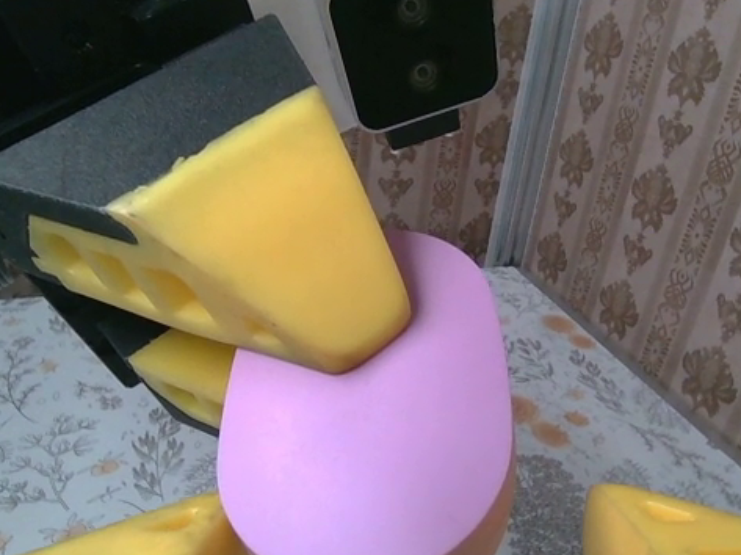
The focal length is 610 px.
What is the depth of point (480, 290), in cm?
9.1
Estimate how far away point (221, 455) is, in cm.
8.0
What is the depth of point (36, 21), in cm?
10.7
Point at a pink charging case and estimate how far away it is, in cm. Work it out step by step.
Position in the image: (368, 442)
Opposite edges: (220, 431), (513, 423)
Apparent span = sqrt((513 - 220)**2 + (431 - 423)**2) = 293 px
Physical span ~ 3.9 cm
Depth = focal length * physical span / apparent span = 610 * 3.9 / 293 = 8.1 cm
